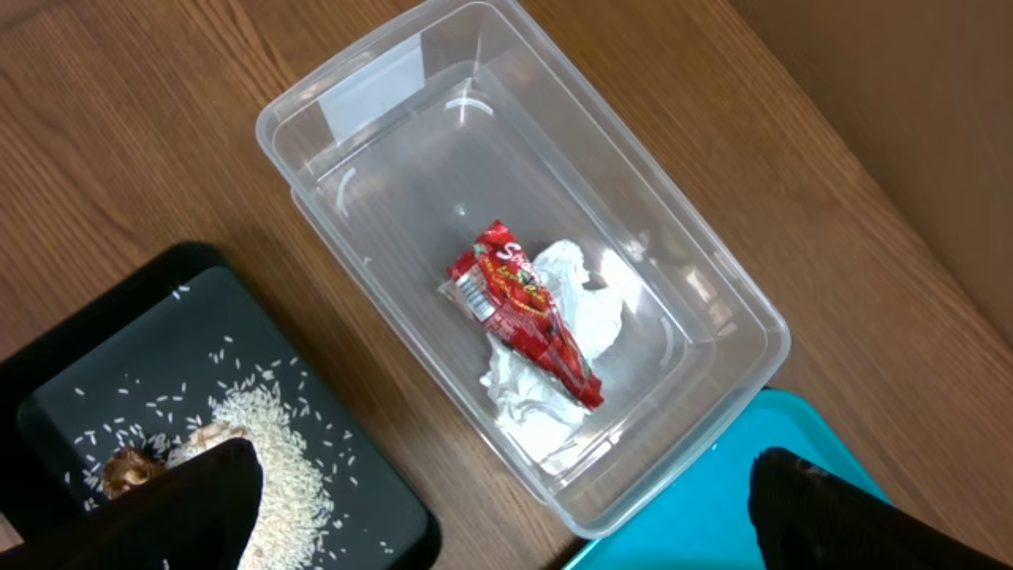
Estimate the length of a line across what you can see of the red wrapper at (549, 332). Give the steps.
True size: about 12.4 cm
Endpoints: (467, 250), (600, 383)
Size in the image = sqrt((600 - 467)^2 + (383 - 250)^2) = 188 px
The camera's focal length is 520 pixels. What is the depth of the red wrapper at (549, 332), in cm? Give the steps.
Depth = focal length * true size / size in the image = 520 * 12.4 / 188 = 34.3 cm
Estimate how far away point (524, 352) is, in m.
0.34
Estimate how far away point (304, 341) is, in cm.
37.8
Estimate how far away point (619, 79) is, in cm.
45.5
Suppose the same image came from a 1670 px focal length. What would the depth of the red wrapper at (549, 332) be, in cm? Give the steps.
Depth = focal length * true size / size in the image = 1670 * 12.4 / 188 = 110.1 cm
